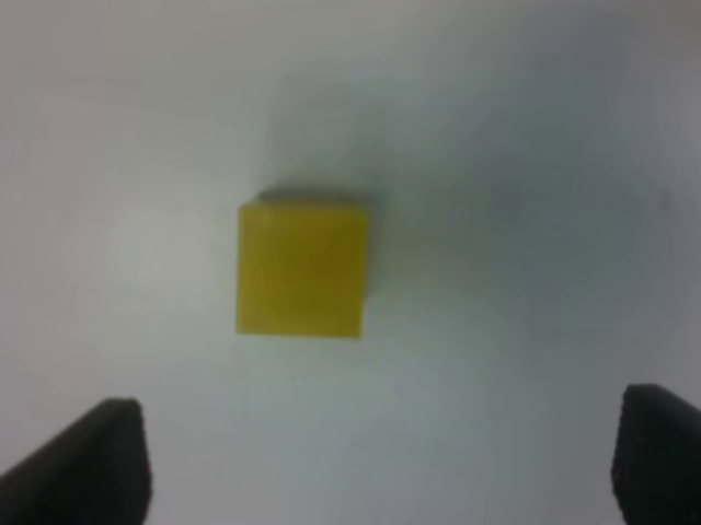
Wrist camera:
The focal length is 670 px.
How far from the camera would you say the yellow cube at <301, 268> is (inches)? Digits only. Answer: 8.2
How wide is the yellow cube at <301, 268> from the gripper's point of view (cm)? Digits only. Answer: 4.0
